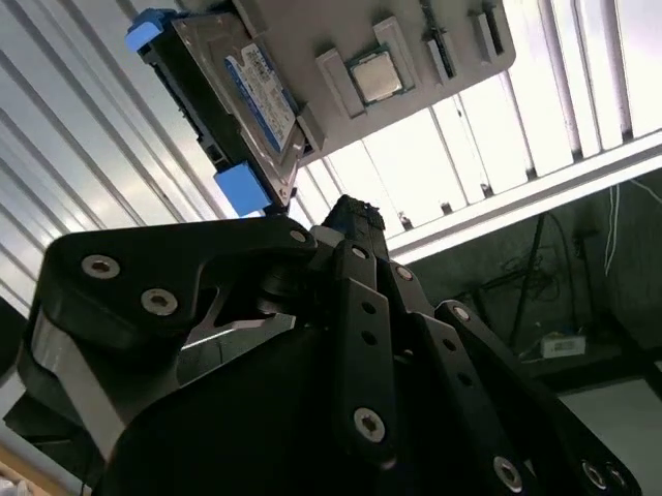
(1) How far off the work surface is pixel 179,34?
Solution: About 6.1 in.
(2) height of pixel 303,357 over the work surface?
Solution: About 11.7 in.
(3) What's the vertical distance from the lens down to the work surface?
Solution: About 14.0 in.
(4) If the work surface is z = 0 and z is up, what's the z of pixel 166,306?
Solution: About 11.8 in.
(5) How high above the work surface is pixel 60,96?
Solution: About 0.0 in.
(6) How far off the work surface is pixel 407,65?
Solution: About 0.7 in.
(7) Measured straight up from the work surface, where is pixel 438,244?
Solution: About 0.0 in.
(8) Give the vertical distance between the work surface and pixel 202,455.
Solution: About 12.7 in.
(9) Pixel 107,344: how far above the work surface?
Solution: About 12.1 in.
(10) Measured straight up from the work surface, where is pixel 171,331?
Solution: About 12.0 in.
